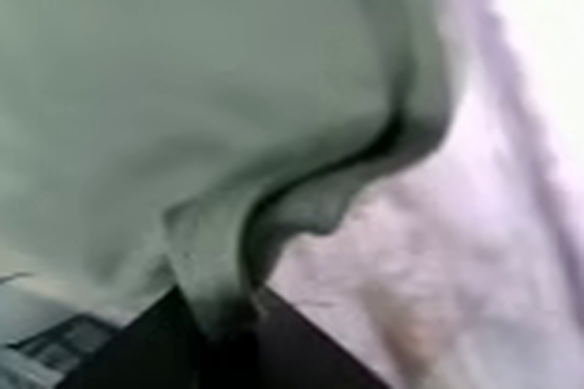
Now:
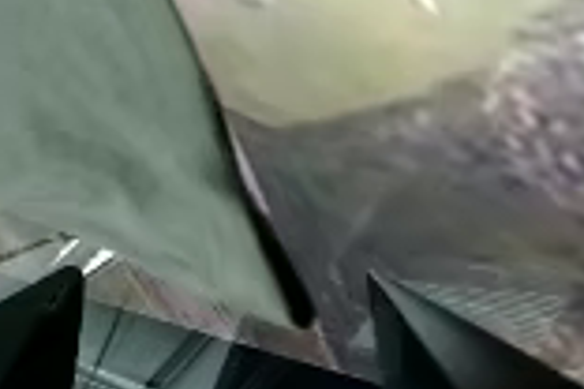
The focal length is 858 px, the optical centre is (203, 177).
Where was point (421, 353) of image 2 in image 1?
on the gripper
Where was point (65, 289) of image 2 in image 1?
on the gripper
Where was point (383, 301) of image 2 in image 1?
on the gripper
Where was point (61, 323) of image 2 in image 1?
on the gripper
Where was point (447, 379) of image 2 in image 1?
on the gripper
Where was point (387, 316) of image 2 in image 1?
on the gripper
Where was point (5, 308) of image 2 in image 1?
on the gripper
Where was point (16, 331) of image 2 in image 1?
on the gripper
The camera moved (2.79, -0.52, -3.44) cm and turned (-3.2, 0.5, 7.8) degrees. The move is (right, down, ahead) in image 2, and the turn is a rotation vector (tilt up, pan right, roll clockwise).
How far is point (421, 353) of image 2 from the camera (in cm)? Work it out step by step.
Match in image 1: it moves with the camera, so can't triangulate
Estimated depth ≈ 13.1 cm
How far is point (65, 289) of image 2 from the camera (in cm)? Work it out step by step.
Match in image 1: it moves with the camera, so can't triangulate
Estimated depth ≈ 15.2 cm
